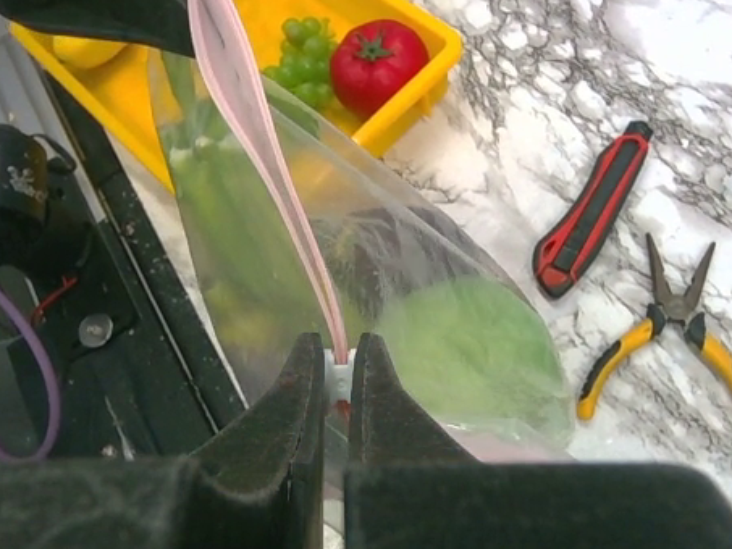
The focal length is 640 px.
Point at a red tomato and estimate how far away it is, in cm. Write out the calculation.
Pixel: (382, 52)
Opposite edges: (337, 98), (408, 27)
Apparent size = sqrt((408 - 337)**2 + (98 - 27)**2) = 100 px
True size ~ 7.9 cm
Distance from the camera = focal length * true size / apparent size = 640 * 7.9 / 100 = 50.6 cm
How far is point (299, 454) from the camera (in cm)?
8.0
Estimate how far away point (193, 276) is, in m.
0.529
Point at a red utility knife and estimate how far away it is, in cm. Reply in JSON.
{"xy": [561, 257], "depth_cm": 46.0}
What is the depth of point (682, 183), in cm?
48.4
